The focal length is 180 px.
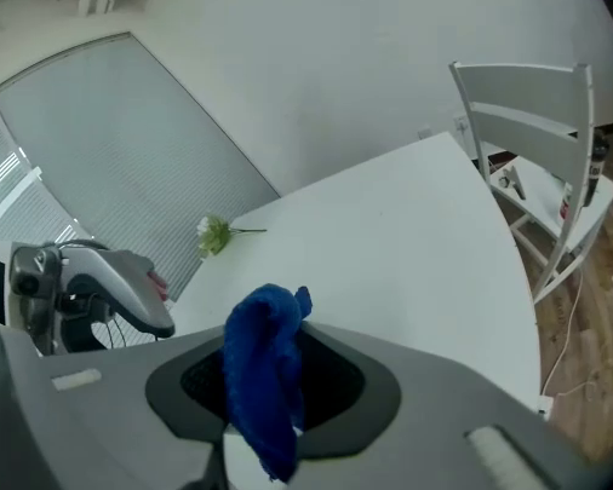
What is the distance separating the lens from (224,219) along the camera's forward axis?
100.9cm

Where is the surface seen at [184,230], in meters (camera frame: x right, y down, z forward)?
(-0.628, -0.071, 0.821)

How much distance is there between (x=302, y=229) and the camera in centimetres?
36.7

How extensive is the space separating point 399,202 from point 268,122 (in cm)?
110.3

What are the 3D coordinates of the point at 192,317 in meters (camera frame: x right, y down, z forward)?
(-0.284, 0.190, 0.394)

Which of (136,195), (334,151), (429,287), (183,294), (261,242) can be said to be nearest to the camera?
(429,287)

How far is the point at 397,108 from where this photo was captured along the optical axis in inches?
33.08

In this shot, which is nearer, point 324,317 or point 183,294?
point 324,317

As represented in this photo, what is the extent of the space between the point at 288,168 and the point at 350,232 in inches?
43.56

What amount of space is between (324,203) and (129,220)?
2.874 ft

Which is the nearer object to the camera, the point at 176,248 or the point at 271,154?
the point at 176,248

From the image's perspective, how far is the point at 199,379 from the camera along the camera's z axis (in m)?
0.059

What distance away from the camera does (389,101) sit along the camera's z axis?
820mm

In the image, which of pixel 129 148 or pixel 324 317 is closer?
pixel 324 317

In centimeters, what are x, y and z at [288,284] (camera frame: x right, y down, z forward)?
(-2.7, 6.3, 28.4)

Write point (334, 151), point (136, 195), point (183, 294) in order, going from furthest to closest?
1. point (334, 151)
2. point (136, 195)
3. point (183, 294)

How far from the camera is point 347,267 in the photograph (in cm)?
24.0

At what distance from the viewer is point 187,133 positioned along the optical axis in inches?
33.40

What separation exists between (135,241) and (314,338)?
950 millimetres

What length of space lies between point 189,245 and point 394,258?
0.943 meters

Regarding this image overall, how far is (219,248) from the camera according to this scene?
0.579 meters

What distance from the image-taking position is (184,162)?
83.7 centimetres

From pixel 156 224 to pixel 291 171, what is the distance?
0.926m
